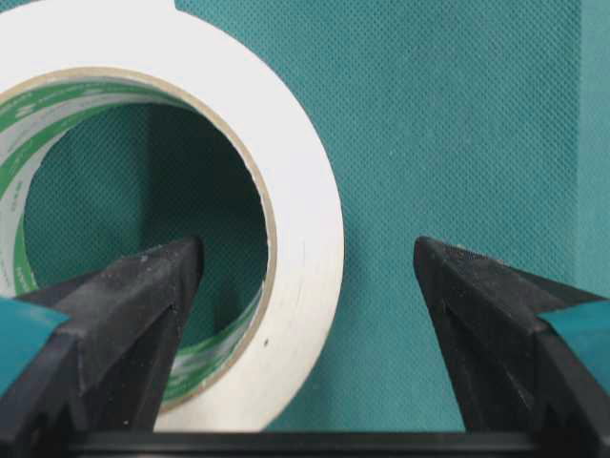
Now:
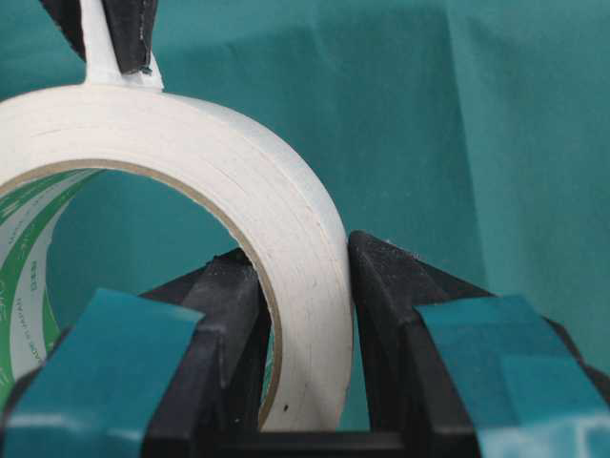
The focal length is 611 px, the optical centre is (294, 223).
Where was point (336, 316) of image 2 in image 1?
moved
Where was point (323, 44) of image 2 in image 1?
out of view
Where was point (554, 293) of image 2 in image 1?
out of view
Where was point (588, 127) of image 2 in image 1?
out of view
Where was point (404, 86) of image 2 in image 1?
out of view
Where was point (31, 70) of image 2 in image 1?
out of view
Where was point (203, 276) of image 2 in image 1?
on the gripper
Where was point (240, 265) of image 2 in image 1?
on the gripper
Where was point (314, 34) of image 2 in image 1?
out of view
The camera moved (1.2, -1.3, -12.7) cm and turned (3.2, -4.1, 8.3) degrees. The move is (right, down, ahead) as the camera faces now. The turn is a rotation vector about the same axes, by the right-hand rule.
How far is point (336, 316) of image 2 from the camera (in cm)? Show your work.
In image 1: it moved, so can't triangulate
Depth ≈ 11.5 cm
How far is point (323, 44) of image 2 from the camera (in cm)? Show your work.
In image 1: out of view, so can't triangulate
Depth ≈ 31.8 cm
